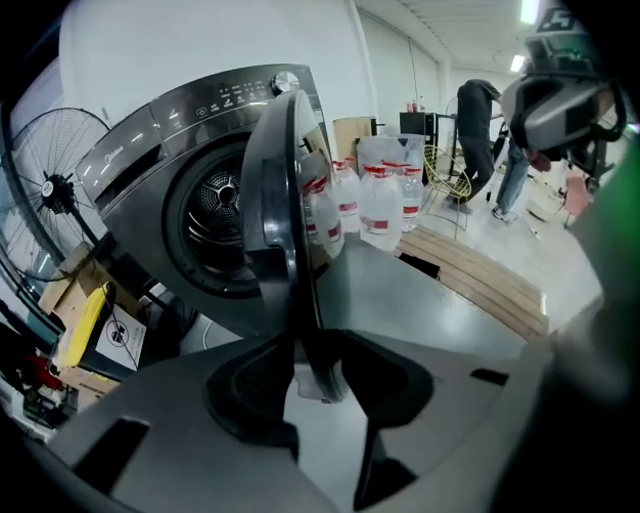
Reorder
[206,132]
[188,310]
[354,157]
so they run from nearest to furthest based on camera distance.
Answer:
[206,132]
[188,310]
[354,157]

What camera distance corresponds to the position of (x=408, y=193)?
1.032 m

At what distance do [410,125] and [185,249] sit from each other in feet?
8.386

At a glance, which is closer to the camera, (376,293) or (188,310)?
(376,293)

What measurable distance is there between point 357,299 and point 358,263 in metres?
0.235

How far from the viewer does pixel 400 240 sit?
1080 millimetres

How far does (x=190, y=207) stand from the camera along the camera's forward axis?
27.0 cm

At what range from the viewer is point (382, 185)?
0.753 meters

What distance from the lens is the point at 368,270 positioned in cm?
81.2

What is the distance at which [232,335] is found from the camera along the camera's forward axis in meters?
0.709

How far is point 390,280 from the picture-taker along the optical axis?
74.3 centimetres

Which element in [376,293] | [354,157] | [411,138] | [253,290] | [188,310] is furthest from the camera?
[354,157]

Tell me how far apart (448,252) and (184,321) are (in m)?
1.864

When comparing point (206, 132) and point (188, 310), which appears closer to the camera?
point (206, 132)

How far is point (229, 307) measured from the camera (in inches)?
18.13

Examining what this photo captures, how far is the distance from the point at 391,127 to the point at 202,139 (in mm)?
2312

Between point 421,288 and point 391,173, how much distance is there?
627 millimetres

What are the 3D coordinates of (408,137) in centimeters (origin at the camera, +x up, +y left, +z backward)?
(95.8, -71.8, -96.4)

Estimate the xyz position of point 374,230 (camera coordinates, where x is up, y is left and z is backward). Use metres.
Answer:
(0.155, -0.333, -0.903)

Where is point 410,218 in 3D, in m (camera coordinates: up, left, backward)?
(0.310, -0.742, -1.144)

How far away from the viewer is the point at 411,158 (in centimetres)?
108.6

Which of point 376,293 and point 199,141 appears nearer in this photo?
point 199,141

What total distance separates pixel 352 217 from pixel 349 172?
324 mm
